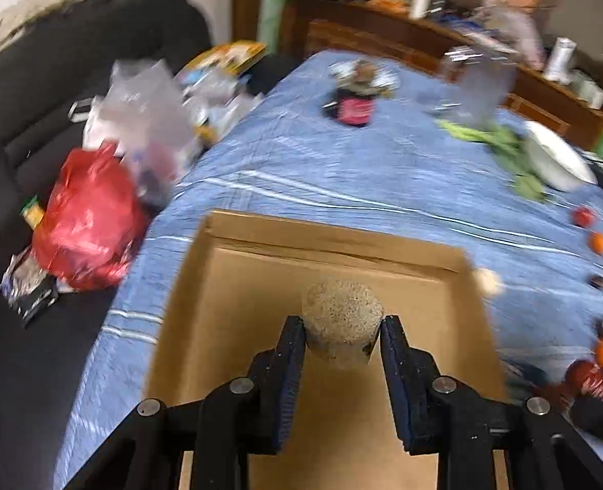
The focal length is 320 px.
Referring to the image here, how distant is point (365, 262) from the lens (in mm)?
244

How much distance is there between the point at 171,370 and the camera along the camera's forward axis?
0.164m

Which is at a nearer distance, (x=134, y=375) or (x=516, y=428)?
(x=516, y=428)

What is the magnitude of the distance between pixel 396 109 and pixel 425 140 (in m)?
0.088

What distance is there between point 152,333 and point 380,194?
237mm

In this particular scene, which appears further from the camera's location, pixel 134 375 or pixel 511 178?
pixel 511 178

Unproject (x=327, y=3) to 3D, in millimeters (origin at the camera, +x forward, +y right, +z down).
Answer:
(872, 61, -852)

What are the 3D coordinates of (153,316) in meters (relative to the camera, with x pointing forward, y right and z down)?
(0.199, -0.105, 0.049)

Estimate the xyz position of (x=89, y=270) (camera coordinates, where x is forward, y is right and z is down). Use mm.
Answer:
(493, -403, 47)

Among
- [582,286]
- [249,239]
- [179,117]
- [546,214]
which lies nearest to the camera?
[249,239]

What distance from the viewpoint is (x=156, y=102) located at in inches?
21.57

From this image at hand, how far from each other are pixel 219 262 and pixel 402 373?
176 millimetres

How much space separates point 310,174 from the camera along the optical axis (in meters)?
0.297

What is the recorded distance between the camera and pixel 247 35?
3.941 feet

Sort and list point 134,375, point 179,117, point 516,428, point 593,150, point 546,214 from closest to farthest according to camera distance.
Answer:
point 516,428
point 134,375
point 546,214
point 179,117
point 593,150

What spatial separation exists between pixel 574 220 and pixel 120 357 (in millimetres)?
553

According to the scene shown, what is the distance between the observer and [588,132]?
676mm

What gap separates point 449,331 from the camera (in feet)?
0.720

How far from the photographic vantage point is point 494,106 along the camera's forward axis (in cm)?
38.8

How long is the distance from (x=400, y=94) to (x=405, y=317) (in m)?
0.417

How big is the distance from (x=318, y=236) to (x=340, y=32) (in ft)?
3.391

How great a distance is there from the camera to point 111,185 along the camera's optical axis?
53.2 centimetres

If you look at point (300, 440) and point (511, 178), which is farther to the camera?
point (511, 178)
